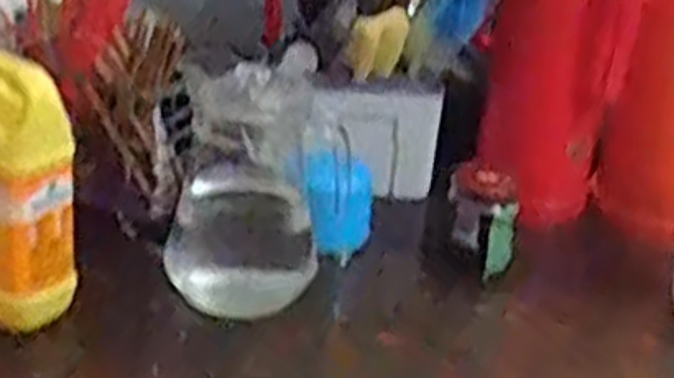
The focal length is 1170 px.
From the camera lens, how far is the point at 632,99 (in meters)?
1.216

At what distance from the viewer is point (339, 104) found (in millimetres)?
1160

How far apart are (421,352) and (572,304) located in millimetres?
188

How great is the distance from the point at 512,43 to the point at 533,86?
0.061 meters

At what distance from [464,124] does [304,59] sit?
175 mm

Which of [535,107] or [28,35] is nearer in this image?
[28,35]

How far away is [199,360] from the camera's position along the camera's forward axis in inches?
39.46

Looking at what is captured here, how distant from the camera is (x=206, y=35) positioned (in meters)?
1.274

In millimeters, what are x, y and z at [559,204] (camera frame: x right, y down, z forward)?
(247, 17, 1279)

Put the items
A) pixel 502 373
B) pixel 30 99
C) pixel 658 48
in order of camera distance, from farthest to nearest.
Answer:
pixel 658 48 → pixel 502 373 → pixel 30 99

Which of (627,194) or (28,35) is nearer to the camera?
(28,35)

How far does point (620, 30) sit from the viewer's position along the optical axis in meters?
1.077

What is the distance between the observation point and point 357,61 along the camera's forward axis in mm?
1094

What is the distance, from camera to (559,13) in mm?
1072

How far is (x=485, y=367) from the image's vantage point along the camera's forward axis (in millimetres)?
973

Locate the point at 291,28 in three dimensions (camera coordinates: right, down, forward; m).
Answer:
(-0.043, -0.153, 1.120)

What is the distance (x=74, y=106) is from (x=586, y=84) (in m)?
0.490

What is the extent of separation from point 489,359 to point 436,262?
111 millimetres

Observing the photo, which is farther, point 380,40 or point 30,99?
point 380,40

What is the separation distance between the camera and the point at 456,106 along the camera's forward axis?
1.161 meters

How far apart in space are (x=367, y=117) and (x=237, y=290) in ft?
0.820

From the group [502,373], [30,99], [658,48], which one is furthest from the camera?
[658,48]

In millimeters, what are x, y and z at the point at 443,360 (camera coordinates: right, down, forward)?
(87, 141, 953)
